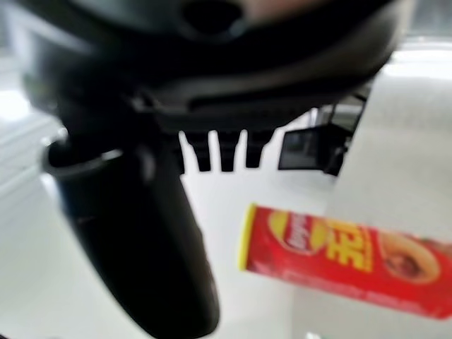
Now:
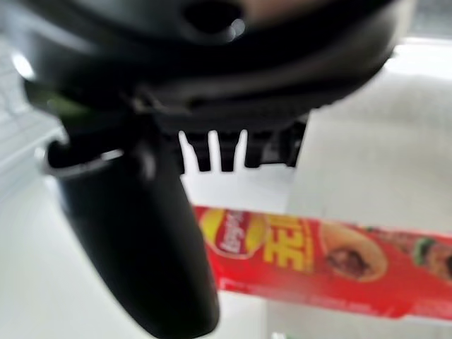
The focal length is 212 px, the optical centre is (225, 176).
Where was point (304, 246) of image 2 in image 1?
[364, 248]
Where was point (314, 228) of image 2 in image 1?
[373, 234]
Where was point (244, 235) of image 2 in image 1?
[308, 235]
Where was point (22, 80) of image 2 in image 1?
on the gripper
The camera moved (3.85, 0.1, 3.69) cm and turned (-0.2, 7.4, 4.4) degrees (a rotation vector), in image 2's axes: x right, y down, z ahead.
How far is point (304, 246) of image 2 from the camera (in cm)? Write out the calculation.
In image 1: (364, 248)
Lens distortion: small
Corrected for the turn = (364, 248) rotated by (0.2, -7.4, -4.4) degrees = (332, 233)
Parallax in x = 332 - 304 = 28 px
Pixels from centre = 332 - 225 = 107 px
Depth = (focal length × move right - pixels from centre × move ahead) / parallax = (212 × 3.85 - 107 × 3.69) / 28 = (816.2 - 394.83) / 28 = 421.37 / 28 = 15.0 cm
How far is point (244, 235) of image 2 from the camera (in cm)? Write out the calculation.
In image 1: (308, 235)
Lens distortion: small
Corrected for the turn = (308, 235) rotated by (0.2, -7.4, -4.4) degrees = (282, 227)
Parallax in x = 282 - 244 = 38 px
Pixels from centre = 282 - 225 = 57 px
Depth = (focal length × move right - pixels from centre × move ahead) / parallax = (212 × 3.85 - 57 × 3.69) / 38 = (816.2 - 210.33) / 38 = 605.87 / 38 = 15.9 cm
